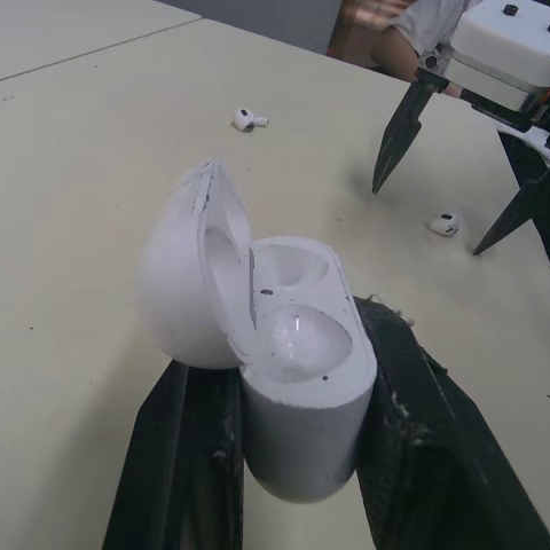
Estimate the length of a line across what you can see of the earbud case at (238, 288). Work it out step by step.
Real size ~ 4.8 cm
Edge pixels: (171, 197), (355, 447)
Size in the image = sqrt((355 - 171)**2 + (447 - 197)**2) = 310 px
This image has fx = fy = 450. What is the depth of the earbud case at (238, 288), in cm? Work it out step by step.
Depth = focal length * real size / size in the image = 450 * 4.8 / 310 = 7.0 cm
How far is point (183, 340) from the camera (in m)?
0.063
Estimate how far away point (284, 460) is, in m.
0.068
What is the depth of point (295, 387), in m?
0.062
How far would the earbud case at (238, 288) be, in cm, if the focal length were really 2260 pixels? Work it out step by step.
Depth = focal length * real size / size in the image = 2260 * 4.8 / 310 = 35.0 cm
